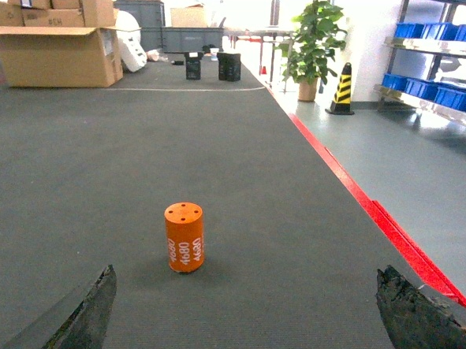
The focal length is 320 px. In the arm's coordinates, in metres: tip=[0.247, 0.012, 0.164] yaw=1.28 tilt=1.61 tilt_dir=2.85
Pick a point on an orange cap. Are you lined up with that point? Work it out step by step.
Orange cap: at (184, 238)
Where the gripper would land if lowered vertically: below the image
Error right in the image ≈ -0.049 m
Error up in the image ≈ 0.223 m
Image right, in the arm's axes = (cos(yaw), sin(yaw)) = (cos(1.28), sin(1.28)) = (0.287, 0.958)
Image up, in the arm's axes = (-sin(yaw), cos(yaw)) = (-0.958, 0.287)
Move = error right × image right + error up × image up = -0.049 × (0.287, 0.958) + 0.223 × (-0.958, 0.287) = (-0.228, 0.017) m
Target = tip + move = (0.247, 0.012) + (-0.228, 0.017) = (0.019, 0.029) m
Length of the move = √((-0.228)² + 0.017²) = 0.229 m
Lined up (within 0.02 m)? 0.229 ≥ 0.02, so no
